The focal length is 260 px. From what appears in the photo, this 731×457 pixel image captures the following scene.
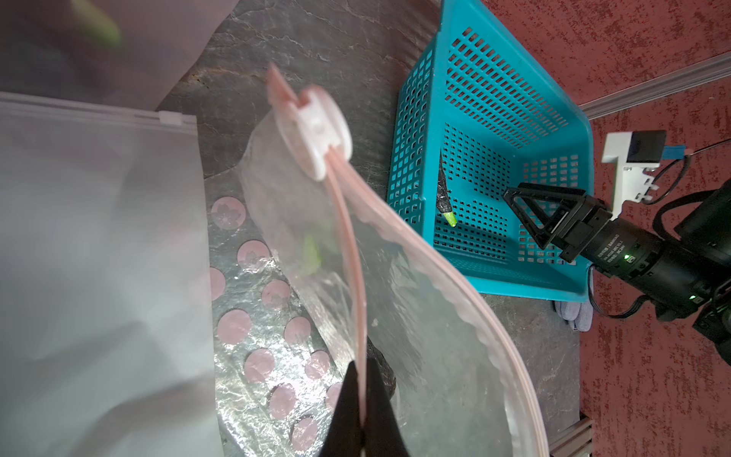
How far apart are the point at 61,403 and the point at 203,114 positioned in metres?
0.21

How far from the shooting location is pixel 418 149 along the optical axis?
243 mm

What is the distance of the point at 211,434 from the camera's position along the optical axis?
7.79 inches

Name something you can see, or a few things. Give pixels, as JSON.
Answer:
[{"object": "bag", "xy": [415, 316]}]

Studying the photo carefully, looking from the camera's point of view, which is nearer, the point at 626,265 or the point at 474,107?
the point at 626,265

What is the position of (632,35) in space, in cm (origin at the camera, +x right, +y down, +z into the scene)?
(50.4, -33.4, 47.7)

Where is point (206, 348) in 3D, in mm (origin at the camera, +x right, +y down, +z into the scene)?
(-125, 91, 205)

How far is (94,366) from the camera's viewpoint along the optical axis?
16.8cm

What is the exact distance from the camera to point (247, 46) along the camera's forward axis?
0.23 m

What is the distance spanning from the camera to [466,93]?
0.34m

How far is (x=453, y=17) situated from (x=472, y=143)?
188 mm

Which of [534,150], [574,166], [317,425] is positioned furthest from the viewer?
[534,150]

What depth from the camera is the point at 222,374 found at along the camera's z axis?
21.2 cm

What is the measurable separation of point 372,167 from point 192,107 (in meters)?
0.18

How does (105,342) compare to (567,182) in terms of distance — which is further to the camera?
(567,182)

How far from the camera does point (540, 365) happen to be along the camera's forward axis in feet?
1.64

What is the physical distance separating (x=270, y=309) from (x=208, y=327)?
1.94 inches

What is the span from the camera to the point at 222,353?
0.696 feet
